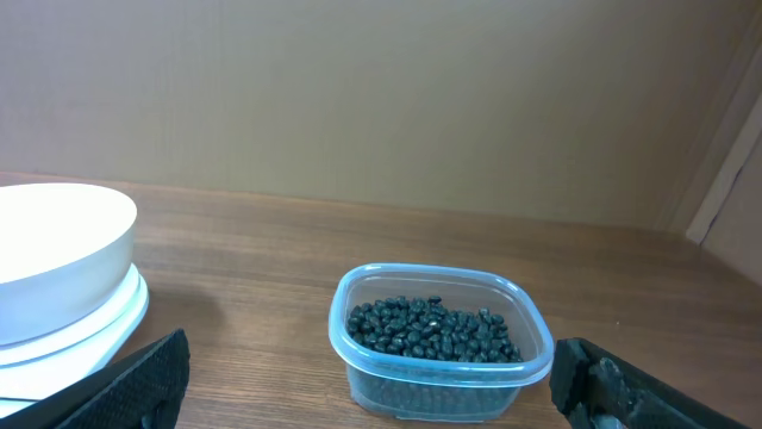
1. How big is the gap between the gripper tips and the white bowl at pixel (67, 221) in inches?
15.4 in.
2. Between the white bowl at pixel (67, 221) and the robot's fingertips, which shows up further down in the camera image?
The robot's fingertips.
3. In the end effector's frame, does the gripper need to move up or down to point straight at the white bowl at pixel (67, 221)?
Down.
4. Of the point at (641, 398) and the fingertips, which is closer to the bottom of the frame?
The point at (641, 398).
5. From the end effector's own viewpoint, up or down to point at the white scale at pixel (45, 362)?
Down.
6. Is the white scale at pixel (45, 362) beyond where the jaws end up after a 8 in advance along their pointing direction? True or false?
False.
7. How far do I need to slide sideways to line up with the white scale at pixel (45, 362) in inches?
9.3 in to the left.
